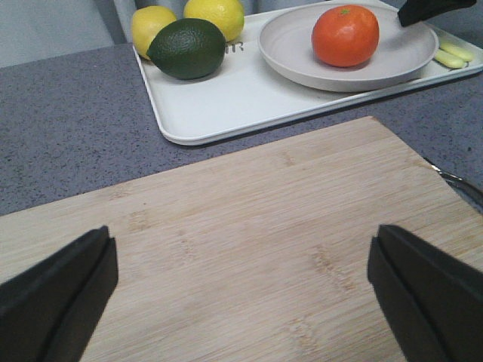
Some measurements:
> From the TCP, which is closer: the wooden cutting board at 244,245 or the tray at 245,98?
The wooden cutting board
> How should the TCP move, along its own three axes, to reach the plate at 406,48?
204 mm right, 45 mm up and 375 mm forward
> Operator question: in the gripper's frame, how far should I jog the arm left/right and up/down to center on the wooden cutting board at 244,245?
3 mm right and 60 mm down
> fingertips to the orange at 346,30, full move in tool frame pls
112 mm right, 67 mm up and 313 mm forward
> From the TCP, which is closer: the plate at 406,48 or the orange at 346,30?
The orange
